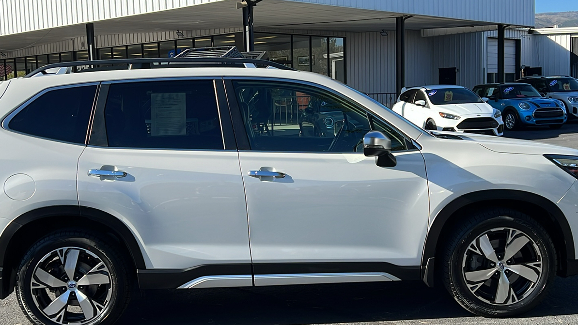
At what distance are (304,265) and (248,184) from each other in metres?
0.66

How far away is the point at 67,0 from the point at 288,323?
1900 cm

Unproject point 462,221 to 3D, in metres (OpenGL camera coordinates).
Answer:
(1.19, -0.40, -4.49)

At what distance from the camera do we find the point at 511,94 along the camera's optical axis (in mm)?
22885

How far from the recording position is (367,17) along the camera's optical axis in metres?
23.4

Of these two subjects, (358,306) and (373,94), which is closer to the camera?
(358,306)

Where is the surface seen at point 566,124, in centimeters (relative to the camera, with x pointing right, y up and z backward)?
(1037, 141, -2473)

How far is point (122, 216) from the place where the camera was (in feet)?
13.9

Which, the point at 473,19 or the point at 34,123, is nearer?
the point at 34,123

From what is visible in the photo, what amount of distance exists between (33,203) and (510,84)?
21.8 metres

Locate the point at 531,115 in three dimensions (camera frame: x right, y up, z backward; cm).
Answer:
(804, 157, -2193)

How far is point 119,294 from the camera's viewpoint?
4334 millimetres

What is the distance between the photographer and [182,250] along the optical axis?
429cm

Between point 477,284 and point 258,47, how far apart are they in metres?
22.4

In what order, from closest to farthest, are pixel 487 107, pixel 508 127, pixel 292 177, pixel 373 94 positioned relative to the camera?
pixel 292 177 < pixel 487 107 < pixel 508 127 < pixel 373 94

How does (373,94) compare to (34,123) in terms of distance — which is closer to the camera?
(34,123)

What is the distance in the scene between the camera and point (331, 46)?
28.6 m

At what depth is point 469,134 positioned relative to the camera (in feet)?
17.6

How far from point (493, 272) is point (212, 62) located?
2449 mm

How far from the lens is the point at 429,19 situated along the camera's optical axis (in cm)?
2543

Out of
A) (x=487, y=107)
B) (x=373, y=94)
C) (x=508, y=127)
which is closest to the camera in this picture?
(x=487, y=107)

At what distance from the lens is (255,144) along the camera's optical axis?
438 centimetres

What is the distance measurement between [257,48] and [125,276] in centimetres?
2237
